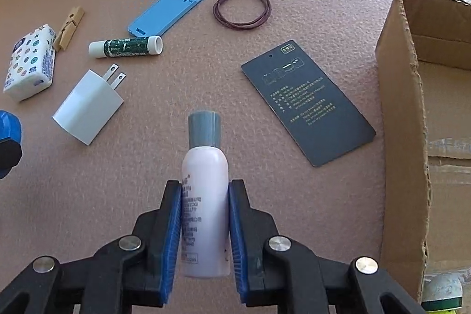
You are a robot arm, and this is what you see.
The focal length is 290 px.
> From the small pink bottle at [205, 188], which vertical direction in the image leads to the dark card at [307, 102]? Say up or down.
up
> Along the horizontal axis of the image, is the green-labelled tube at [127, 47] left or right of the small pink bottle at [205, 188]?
left
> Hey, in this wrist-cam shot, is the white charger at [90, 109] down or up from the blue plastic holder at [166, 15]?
down
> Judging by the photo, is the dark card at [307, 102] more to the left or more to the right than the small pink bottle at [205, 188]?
right
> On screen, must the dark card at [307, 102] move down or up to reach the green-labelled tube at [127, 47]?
up
